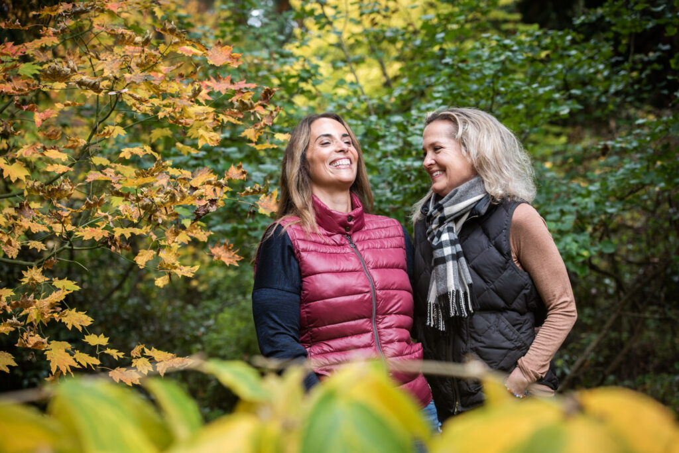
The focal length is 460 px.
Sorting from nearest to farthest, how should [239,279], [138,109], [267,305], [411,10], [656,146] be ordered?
[267,305], [138,109], [656,146], [411,10], [239,279]

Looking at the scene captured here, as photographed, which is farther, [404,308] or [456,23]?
[456,23]

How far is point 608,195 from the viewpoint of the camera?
147 inches

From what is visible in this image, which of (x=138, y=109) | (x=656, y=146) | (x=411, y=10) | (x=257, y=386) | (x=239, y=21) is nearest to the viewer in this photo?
(x=257, y=386)

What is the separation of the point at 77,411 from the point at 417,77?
414 centimetres

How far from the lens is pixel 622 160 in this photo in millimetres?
4031

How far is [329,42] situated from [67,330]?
157 inches

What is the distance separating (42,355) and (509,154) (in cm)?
460

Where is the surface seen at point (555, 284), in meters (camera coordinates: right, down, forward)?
(0.84, 0.23, 1.80)

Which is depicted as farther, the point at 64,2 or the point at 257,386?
the point at 64,2

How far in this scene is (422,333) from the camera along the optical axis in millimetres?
2092

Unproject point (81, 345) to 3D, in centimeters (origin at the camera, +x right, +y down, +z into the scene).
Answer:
(-263, 122, 474)

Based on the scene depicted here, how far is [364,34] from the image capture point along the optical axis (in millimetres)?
4352

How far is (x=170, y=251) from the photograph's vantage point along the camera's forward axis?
6.73ft

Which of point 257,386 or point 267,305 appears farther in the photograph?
point 267,305

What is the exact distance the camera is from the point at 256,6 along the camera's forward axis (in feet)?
14.4

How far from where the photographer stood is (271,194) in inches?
90.9

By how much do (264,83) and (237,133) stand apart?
52 centimetres

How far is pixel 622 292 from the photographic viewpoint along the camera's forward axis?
5.11m

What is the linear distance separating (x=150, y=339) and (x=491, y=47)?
5.01 meters

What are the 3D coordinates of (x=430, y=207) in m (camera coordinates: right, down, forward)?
(0.43, -0.09, 2.17)

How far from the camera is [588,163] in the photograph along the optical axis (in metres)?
6.06

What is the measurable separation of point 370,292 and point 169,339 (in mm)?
4839
